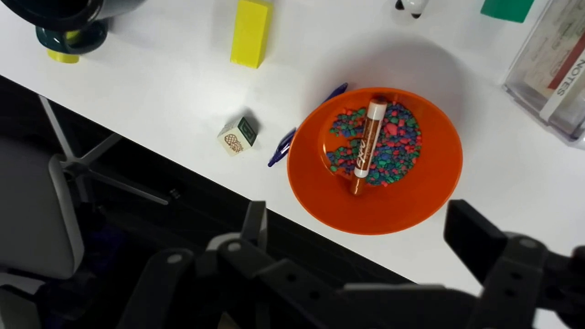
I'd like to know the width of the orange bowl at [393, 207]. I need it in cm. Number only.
17.4
